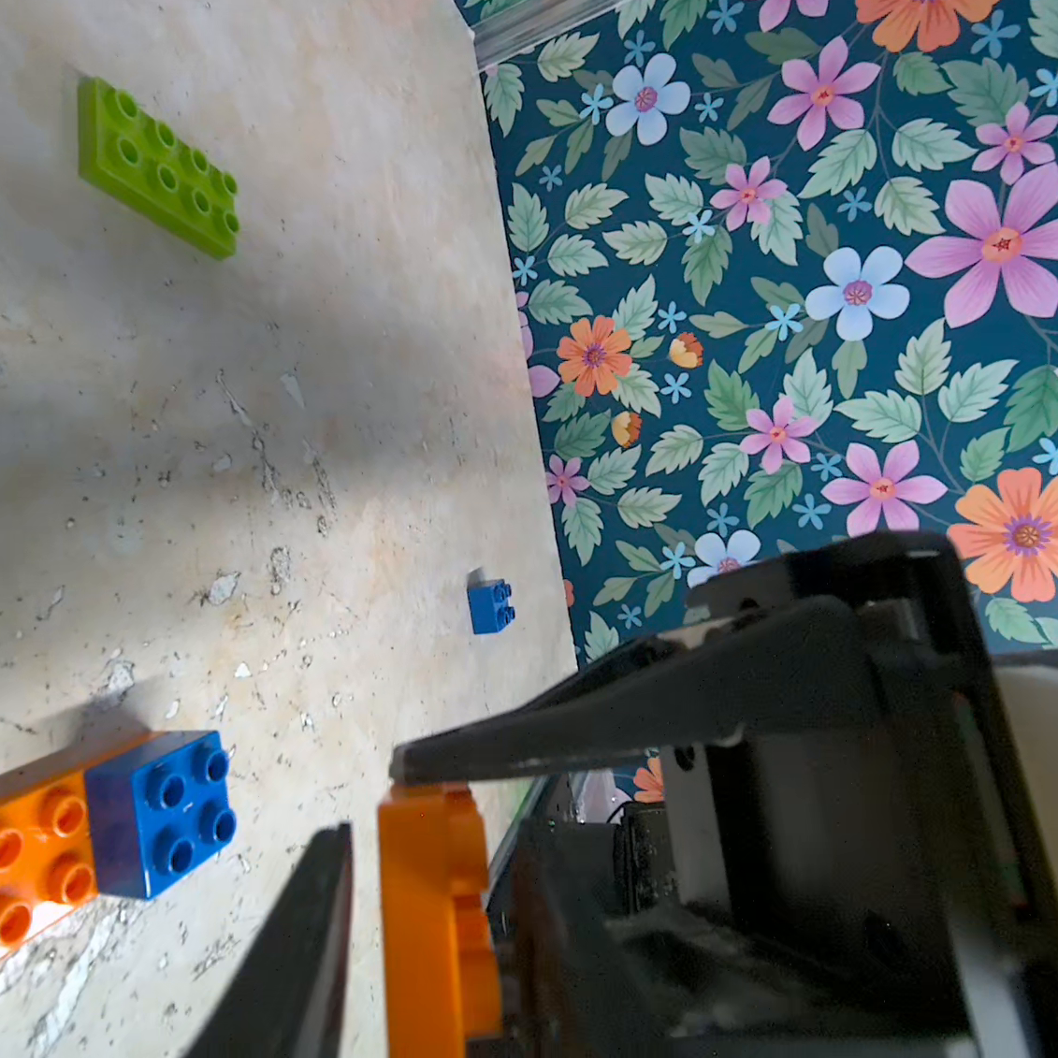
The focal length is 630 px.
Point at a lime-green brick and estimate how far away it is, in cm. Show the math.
Pixel: (157, 163)
Opposite edges: (128, 206), (179, 138)
Size in the image = √((179 - 128)² + (206 - 138)²) = 85 px
Real size ≈ 3.1 cm
Distance from the camera = focal length · real size / size in the image = 630 · 3.1 / 85 = 23.0 cm
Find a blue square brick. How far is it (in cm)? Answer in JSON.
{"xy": [157, 811], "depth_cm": 16.6}
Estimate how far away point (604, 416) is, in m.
0.763
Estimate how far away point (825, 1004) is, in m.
0.101
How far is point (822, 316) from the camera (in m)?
0.664
